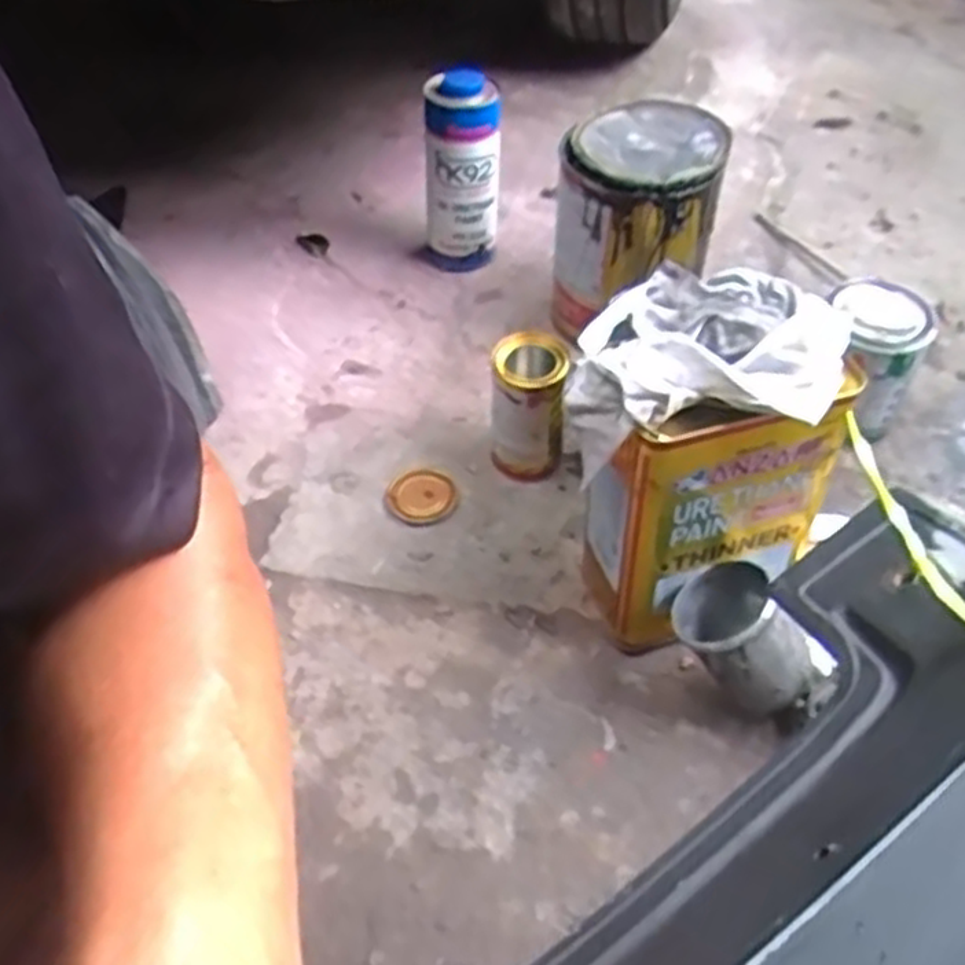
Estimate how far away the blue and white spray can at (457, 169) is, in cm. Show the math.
Opposite edges: (462, 67), (462, 271)
True size ≈ 23.2 cm
Size in the image = 271 - 67 = 204 px
Focal length ≈ 950 px
Distance from the camera = focal length * true size / size in the image = 950 * 23.2 / 204 = 108.0 cm
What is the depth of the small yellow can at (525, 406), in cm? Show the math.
Opposite edges: (530, 330), (530, 480)
True size ≈ 14.1 cm
Size in the image = 480 - 330 = 150 px
Distance from the camera = focal length * true size / size in the image = 950 * 14.1 / 150 = 89.3 cm
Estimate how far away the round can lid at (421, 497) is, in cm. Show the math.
Opposite edges: (384, 496), (458, 496)
True size ≈ 7.2 cm
Size in the image = 458 - 384 = 74 px
Distance from the camera = focal length * true size / size in the image = 950 * 7.2 / 74 = 92.4 cm
